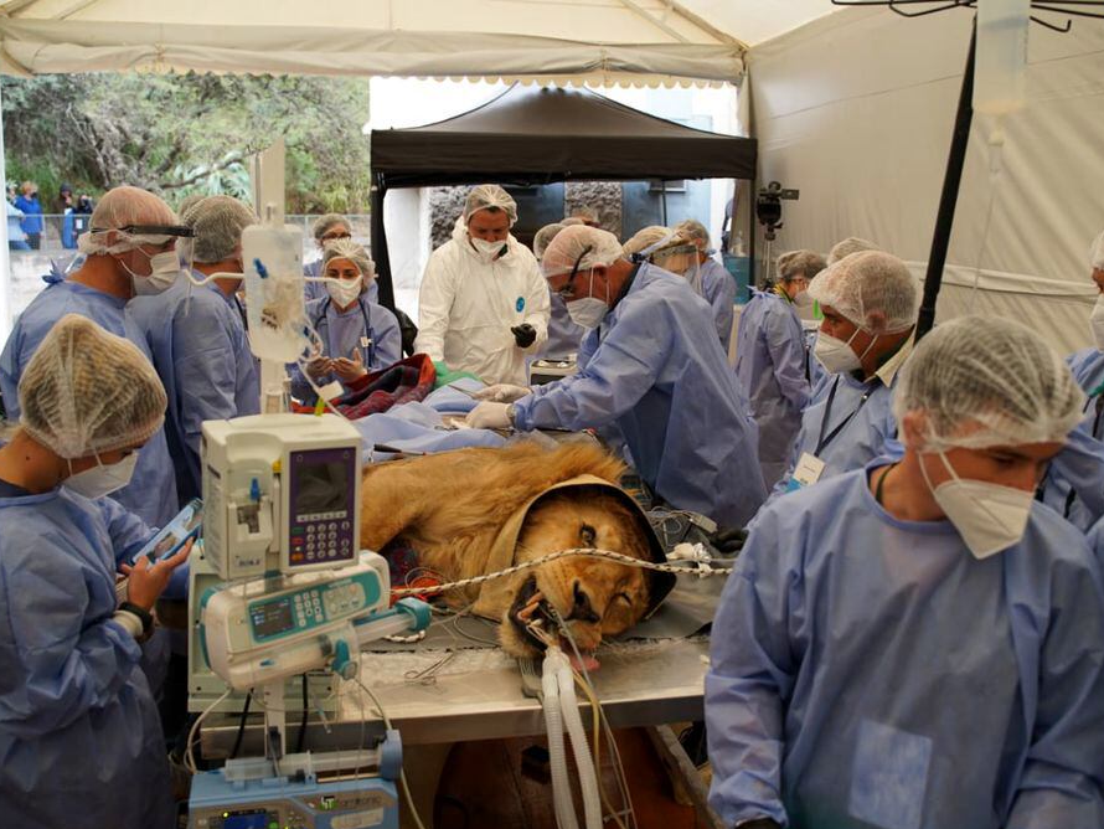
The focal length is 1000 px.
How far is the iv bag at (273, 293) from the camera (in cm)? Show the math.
Edge pixels: (270, 223), (277, 363)
Real span ≈ 24.1 cm
Span in pixels = √((277 − 270)² + (363 − 223)²) = 140 px
Depth = focal length × real span ÷ span in pixels = 1000 × 24.1 ÷ 140 = 172.1 cm
